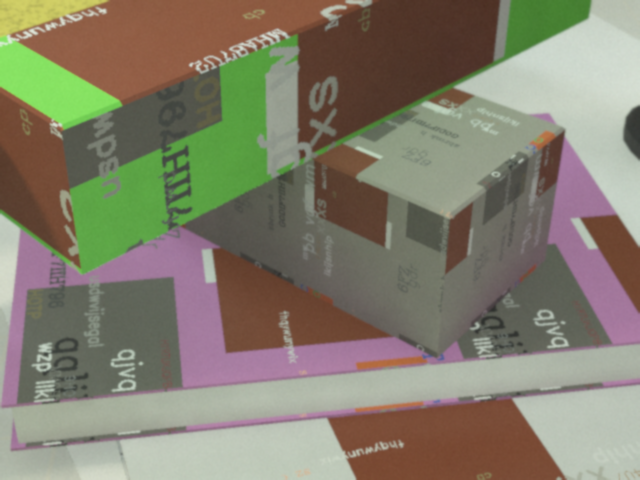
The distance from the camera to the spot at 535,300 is 305 mm.
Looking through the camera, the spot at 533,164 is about 285 mm away.
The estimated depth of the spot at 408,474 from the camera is 273 mm.
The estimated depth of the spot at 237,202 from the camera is 307 mm.
